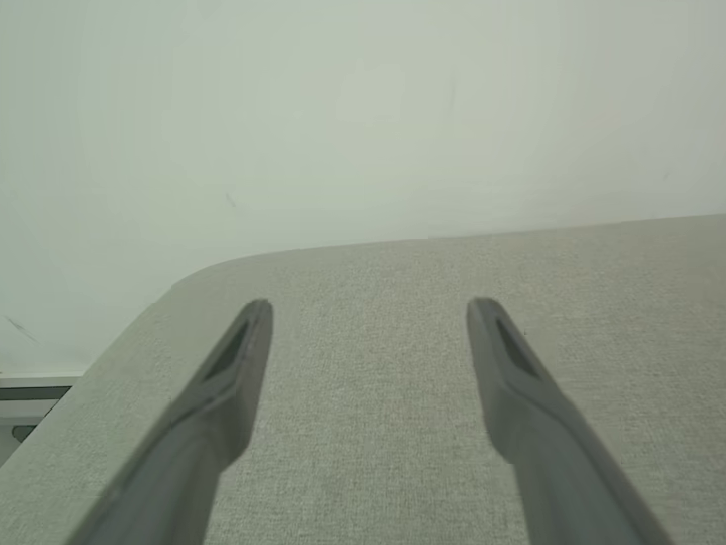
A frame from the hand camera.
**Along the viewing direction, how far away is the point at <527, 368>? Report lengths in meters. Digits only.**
0.087

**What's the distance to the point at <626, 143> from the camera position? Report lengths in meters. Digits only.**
0.616

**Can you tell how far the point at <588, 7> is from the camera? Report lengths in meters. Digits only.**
0.559

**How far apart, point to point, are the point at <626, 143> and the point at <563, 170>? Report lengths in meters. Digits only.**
0.080

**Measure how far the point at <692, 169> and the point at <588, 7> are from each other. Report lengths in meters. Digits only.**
0.244

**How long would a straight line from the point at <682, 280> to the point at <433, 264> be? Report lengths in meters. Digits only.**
0.195

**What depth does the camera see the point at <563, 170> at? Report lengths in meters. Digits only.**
0.640

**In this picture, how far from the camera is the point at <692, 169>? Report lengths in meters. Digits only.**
0.621

